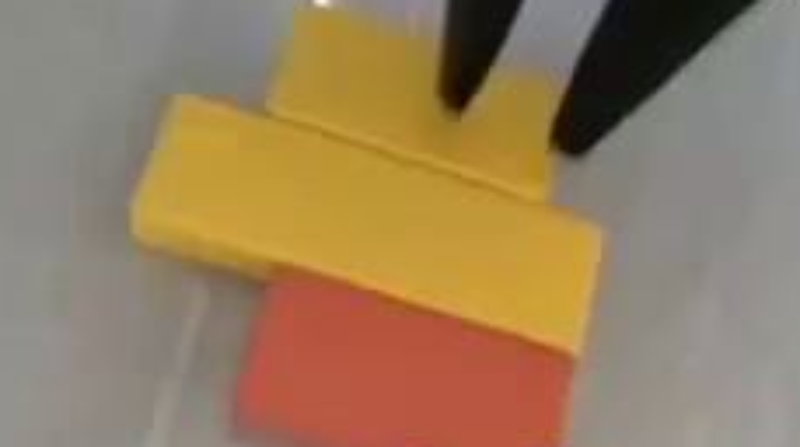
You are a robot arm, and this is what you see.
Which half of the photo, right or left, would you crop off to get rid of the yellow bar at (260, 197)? Left.
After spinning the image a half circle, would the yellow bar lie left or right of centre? Right.
